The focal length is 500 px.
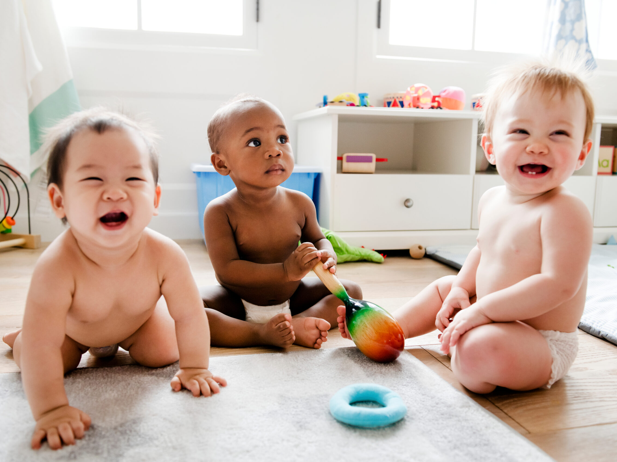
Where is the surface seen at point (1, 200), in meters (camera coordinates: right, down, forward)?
(-1.14, -0.11, 1.85)

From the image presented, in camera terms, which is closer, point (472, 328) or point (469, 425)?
point (469, 425)

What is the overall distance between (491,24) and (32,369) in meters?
2.29

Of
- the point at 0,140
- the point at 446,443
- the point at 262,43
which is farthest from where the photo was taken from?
the point at 262,43

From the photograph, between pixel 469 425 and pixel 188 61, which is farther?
pixel 188 61

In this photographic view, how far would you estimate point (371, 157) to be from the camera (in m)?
1.72

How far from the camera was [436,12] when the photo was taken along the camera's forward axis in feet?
7.19

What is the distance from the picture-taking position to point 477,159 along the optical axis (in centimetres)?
206

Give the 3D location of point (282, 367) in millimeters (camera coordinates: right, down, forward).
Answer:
(-39, 210, 768)

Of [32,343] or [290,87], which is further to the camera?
[290,87]

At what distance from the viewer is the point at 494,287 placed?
76 cm

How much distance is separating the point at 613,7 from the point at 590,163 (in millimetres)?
1006

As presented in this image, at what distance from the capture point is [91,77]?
1874 millimetres

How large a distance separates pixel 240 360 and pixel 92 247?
0.29m

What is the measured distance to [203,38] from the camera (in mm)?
1953

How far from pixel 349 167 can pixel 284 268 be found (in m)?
0.89

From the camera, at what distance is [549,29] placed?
6.93ft

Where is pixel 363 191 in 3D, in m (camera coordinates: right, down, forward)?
(0.18, -0.13, 1.68)

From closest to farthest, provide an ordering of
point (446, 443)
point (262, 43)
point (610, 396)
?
point (446, 443)
point (610, 396)
point (262, 43)

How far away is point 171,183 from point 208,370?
55.0 inches

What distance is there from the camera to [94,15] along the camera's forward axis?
6.17 ft

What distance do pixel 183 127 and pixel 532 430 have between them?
170 centimetres

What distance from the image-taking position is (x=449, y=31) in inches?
87.4
